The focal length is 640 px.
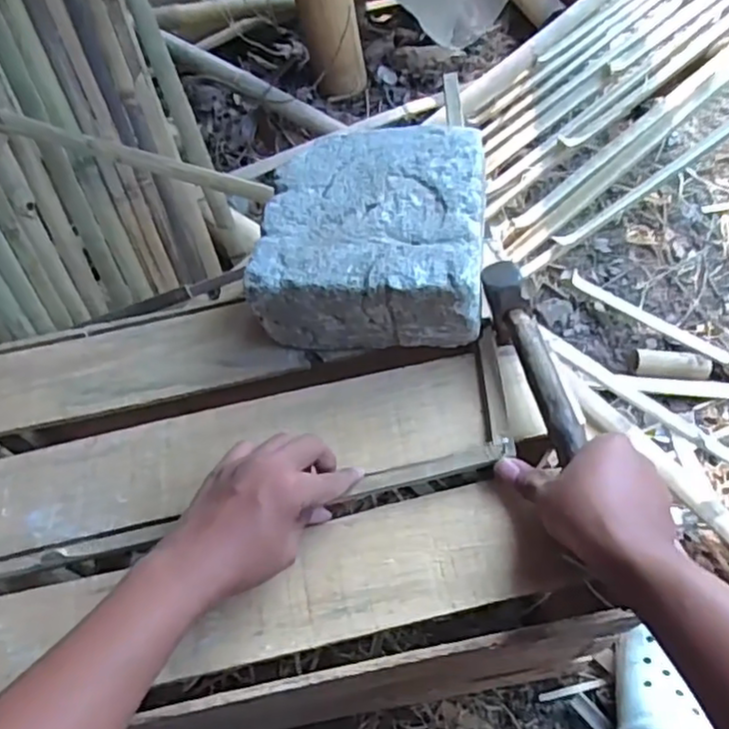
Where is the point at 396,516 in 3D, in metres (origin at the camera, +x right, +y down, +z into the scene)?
(0.026, 0.122, 0.515)

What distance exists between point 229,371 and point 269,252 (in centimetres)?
12.1

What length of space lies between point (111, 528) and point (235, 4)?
1003 millimetres

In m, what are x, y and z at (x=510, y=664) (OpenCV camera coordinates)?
(0.152, 0.312, 0.671)

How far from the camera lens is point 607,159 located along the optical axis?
2.887 feet

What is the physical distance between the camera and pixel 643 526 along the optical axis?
38.5 centimetres

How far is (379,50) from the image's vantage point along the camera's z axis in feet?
4.096

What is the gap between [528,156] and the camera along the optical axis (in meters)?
1.001

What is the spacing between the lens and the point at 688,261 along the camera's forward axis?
1005 mm

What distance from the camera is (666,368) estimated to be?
0.903 m

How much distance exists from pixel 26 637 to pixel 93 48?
2.266 feet

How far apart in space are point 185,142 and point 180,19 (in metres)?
0.411

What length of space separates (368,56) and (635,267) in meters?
0.652

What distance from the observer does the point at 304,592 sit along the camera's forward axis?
493 mm

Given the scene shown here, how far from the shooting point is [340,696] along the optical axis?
747mm

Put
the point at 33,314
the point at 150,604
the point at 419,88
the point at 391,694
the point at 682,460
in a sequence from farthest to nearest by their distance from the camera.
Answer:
the point at 419,88, the point at 33,314, the point at 682,460, the point at 391,694, the point at 150,604

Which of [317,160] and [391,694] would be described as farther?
[391,694]

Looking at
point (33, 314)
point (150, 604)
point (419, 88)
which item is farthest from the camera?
point (419, 88)

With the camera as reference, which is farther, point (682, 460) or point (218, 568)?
point (682, 460)

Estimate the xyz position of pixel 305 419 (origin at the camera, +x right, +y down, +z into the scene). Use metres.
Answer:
(-0.053, 0.049, 0.570)

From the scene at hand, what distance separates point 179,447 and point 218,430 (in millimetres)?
36

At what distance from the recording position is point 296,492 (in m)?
0.447

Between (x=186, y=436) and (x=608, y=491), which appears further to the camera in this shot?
(x=186, y=436)
